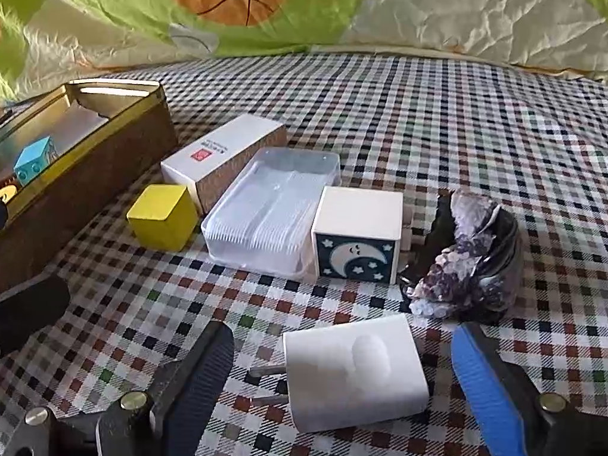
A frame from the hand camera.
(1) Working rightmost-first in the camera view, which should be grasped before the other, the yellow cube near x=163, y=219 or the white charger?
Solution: the white charger
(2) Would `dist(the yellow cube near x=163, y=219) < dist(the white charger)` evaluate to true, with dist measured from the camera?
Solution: no
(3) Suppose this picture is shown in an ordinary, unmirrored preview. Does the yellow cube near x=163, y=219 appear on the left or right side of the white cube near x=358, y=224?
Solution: left
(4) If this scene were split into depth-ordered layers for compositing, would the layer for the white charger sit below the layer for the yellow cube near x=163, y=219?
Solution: no
